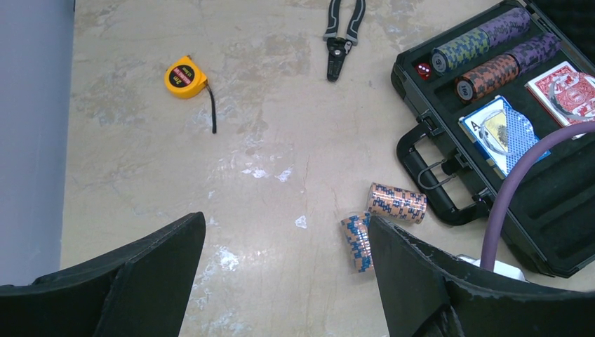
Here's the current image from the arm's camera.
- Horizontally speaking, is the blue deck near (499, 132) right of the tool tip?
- Yes.
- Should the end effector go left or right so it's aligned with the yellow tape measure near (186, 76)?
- Left.
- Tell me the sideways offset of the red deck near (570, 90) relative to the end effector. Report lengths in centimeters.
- Right by 34.8 cm.
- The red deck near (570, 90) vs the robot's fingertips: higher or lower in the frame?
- Higher.
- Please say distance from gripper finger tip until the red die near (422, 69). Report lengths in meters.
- Roughly 0.359 m.
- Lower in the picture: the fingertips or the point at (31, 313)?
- The point at (31, 313).
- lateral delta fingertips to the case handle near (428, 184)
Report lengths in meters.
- Right by 0.174 m.
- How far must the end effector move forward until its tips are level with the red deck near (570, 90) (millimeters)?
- Roughly 248 mm.
